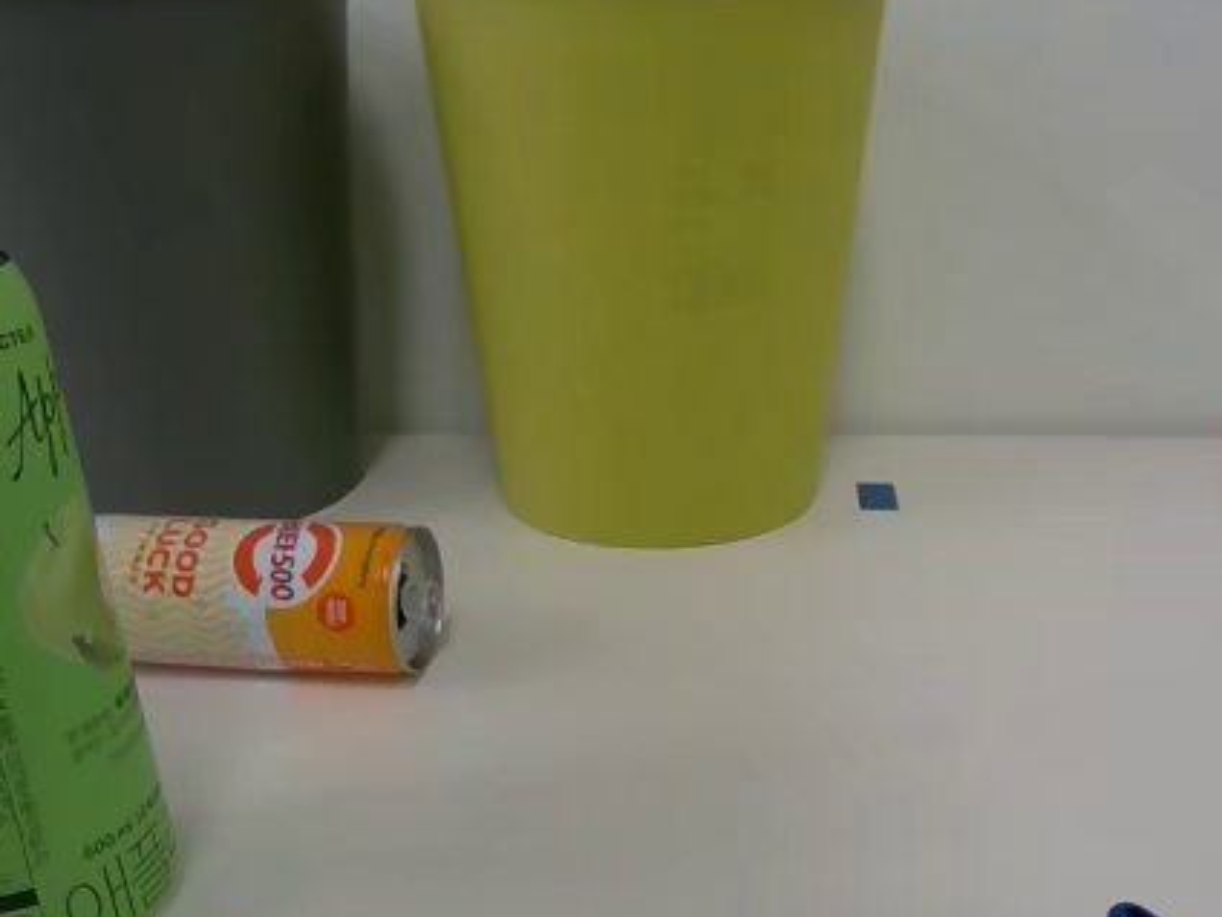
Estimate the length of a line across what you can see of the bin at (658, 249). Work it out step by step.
Actual span ~ 17.1 cm
Edge pixels: (462, 255), (851, 255)
Apparent span = 851 - 462 = 389 px
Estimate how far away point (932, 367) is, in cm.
64.5
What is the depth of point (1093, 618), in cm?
44.7
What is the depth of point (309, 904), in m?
0.298
